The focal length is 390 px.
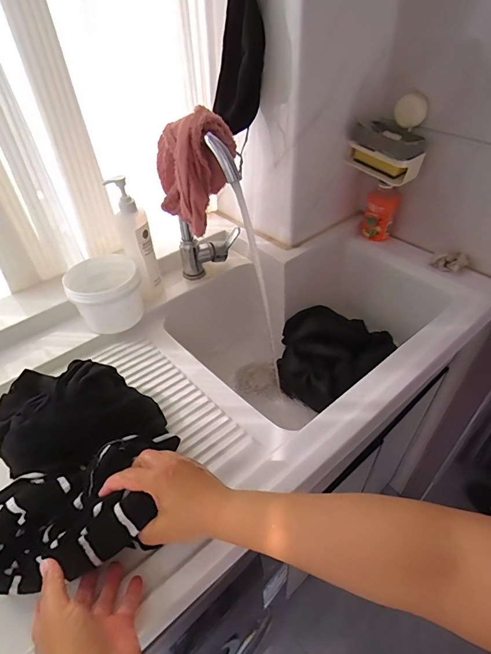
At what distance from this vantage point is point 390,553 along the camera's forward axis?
325 millimetres

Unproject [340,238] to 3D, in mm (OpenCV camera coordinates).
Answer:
(208, -194, 848)

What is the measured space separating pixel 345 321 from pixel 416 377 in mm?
282

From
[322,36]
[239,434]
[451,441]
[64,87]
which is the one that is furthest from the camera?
[451,441]

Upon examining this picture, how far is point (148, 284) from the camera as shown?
754mm

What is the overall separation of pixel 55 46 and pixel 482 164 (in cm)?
69.7

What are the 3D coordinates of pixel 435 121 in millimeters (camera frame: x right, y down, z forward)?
(314, -340, 645)

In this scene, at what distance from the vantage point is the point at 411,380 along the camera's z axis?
591 mm

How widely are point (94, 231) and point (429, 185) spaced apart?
0.678 m

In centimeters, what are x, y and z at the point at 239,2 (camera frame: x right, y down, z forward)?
(-0.9, -51.4, 61.6)

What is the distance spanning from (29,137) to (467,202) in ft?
2.586

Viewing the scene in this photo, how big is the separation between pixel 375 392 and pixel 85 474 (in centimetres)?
40.2

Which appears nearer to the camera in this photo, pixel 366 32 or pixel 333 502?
pixel 333 502

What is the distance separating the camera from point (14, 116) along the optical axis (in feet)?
2.016

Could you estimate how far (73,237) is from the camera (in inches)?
30.63

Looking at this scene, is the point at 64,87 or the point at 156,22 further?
the point at 156,22

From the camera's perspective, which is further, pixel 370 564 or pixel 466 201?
pixel 466 201

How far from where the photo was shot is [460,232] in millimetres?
813

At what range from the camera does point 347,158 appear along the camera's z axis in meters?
0.769

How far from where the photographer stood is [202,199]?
637mm

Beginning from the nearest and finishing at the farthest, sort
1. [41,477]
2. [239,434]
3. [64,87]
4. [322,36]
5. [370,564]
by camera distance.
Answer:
[370,564]
[41,477]
[239,434]
[64,87]
[322,36]

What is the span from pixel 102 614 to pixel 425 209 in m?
0.855

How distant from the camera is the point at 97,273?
2.394ft
